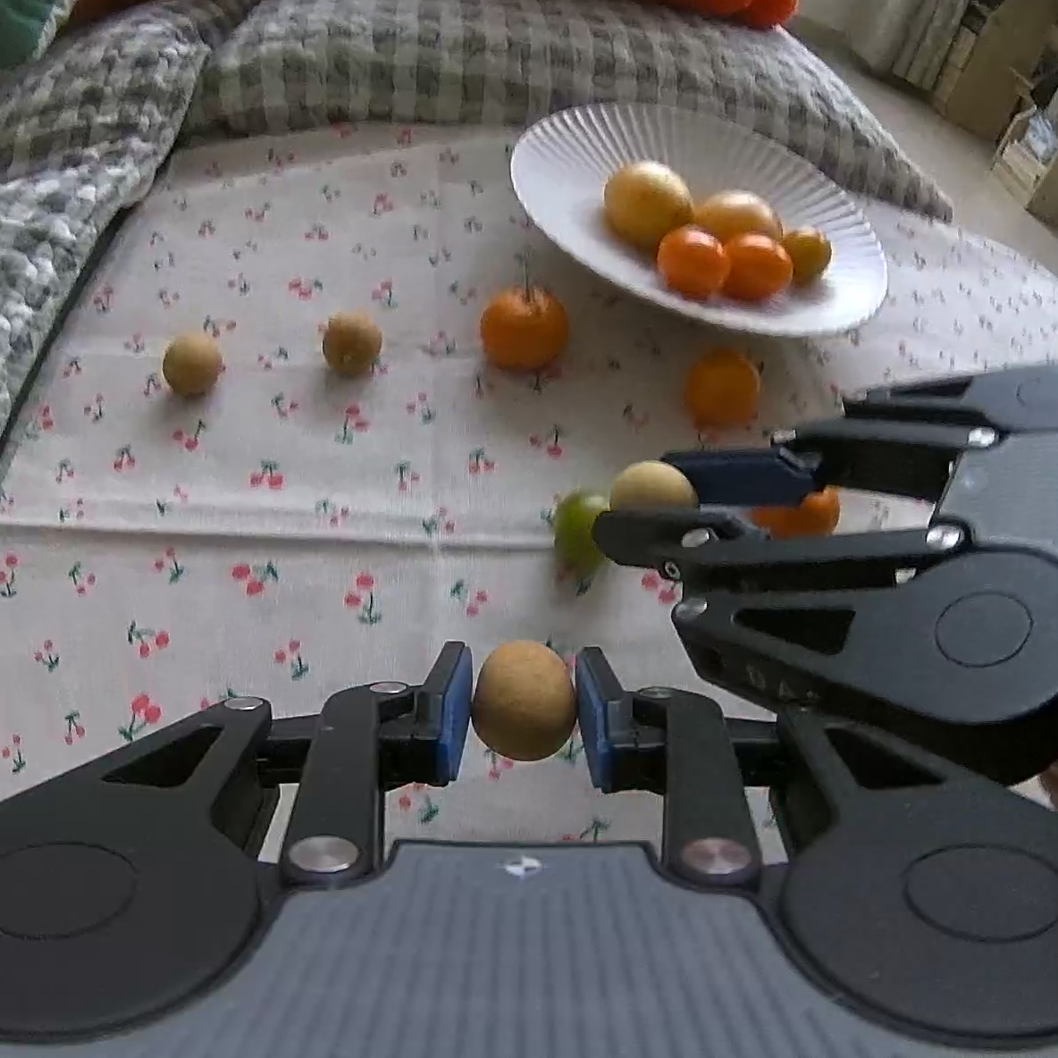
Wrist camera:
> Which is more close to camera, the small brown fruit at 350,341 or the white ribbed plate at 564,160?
small brown fruit
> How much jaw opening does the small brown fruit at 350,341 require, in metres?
0.026
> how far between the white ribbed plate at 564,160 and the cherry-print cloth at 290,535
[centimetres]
25.4
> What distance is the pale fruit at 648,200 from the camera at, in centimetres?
31.5
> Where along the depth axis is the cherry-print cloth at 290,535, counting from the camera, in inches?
9.4
